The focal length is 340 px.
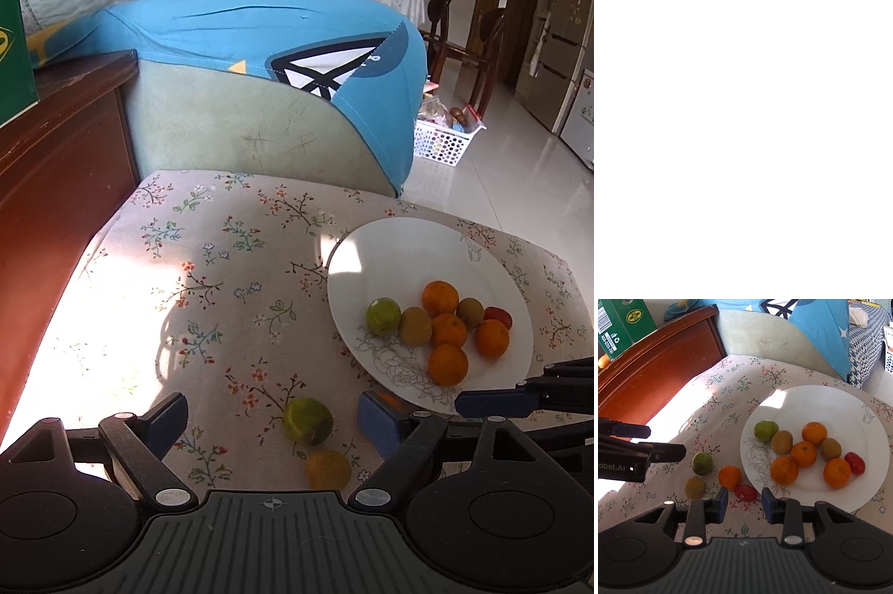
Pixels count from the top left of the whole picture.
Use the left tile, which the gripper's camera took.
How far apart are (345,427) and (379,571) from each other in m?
0.191

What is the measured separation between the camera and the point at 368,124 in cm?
30.7

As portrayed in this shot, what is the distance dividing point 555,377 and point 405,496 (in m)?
0.177

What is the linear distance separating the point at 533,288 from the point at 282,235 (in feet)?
0.959

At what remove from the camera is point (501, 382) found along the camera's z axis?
23.9 centimetres

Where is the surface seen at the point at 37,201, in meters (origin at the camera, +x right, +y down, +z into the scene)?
(-0.203, -0.080, 0.206)

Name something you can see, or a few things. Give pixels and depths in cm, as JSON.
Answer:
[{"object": "green fruit", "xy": [307, 420], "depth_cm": 19.9}, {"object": "white perforated basket", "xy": [447, 141], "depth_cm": 107.8}, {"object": "blue cushion", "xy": [273, 49], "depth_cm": 26.0}]

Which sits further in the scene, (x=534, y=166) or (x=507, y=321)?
(x=534, y=166)

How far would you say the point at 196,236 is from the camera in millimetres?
315

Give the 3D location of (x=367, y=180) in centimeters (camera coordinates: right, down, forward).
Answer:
(8.0, -13.1, 36.3)

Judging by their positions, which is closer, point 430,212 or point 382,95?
point 382,95

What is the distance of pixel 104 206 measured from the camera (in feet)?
1.018

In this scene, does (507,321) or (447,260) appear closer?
(507,321)

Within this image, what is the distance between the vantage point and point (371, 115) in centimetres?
30.0

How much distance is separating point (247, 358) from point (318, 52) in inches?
11.02

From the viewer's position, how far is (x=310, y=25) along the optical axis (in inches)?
9.40

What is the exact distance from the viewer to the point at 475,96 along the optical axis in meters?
1.712

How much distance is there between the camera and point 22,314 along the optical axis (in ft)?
0.685
